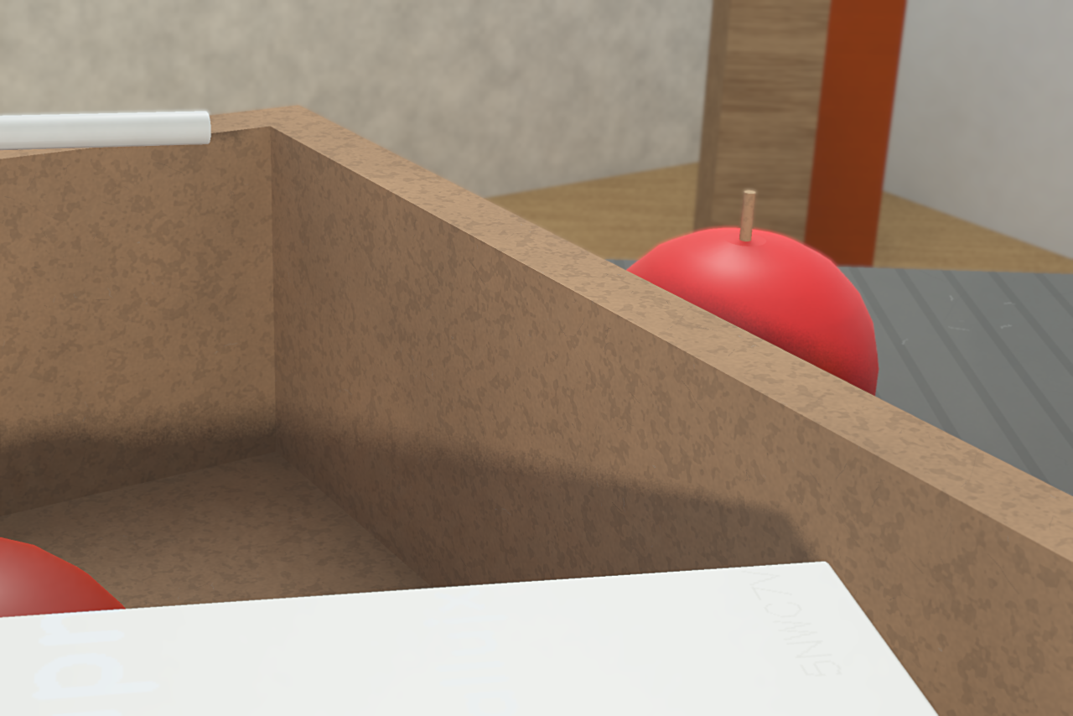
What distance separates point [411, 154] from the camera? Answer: 3.47 m
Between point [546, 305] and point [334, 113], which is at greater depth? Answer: point [334, 113]
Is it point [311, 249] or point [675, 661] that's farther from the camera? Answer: point [311, 249]
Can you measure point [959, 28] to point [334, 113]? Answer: 1.33 m
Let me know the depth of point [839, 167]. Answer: 2.95 m
